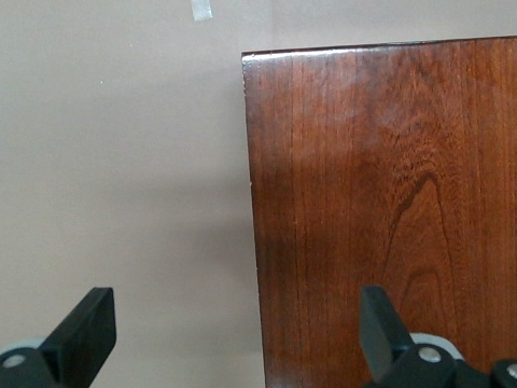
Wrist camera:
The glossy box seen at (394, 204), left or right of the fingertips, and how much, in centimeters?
12.6 centimeters to the right

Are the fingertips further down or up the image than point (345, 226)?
down

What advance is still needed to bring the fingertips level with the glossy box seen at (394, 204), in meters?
around 0.207 meters

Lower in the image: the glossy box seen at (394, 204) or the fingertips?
the fingertips

